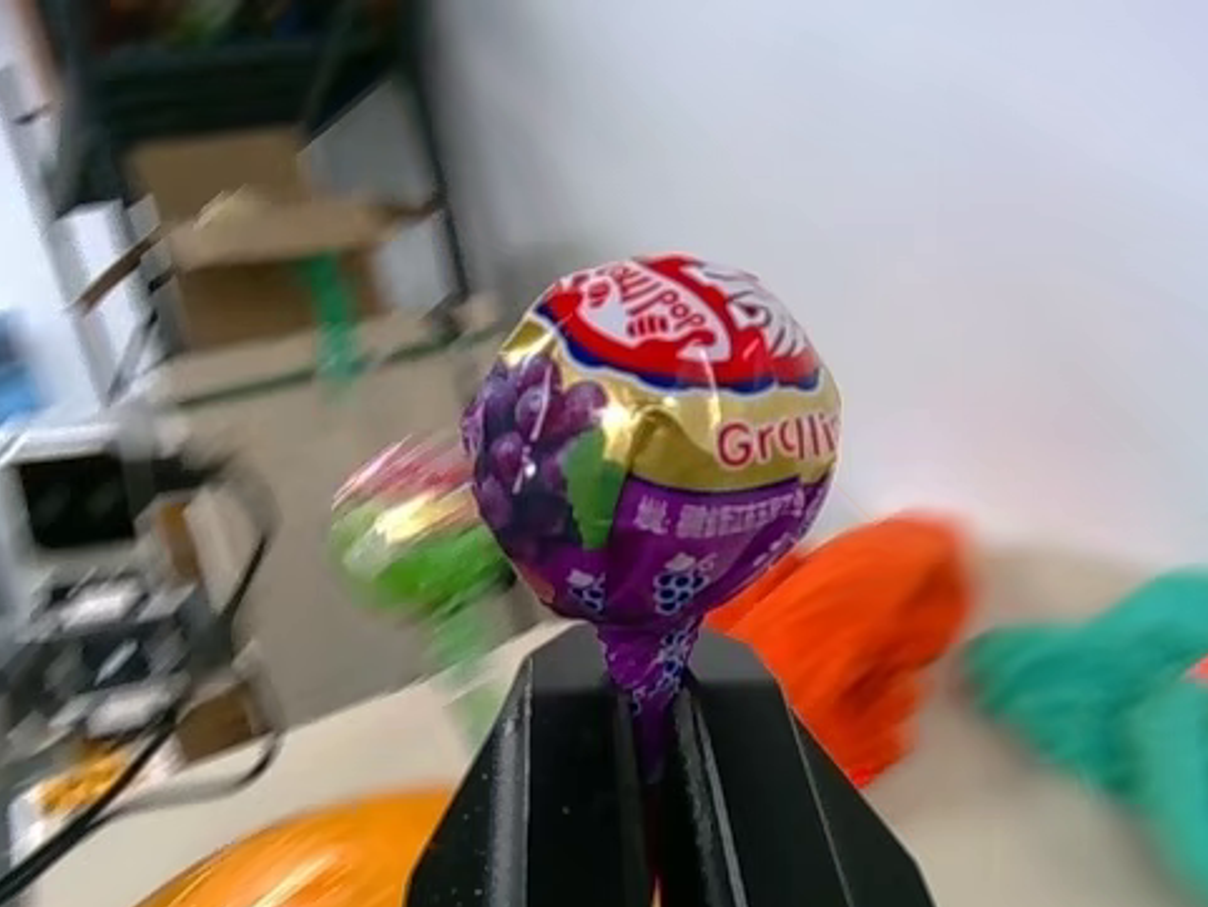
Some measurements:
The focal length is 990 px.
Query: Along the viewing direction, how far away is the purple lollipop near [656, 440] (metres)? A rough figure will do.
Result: 0.07 m, roughly.
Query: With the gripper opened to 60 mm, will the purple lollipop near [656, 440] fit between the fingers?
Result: Yes.
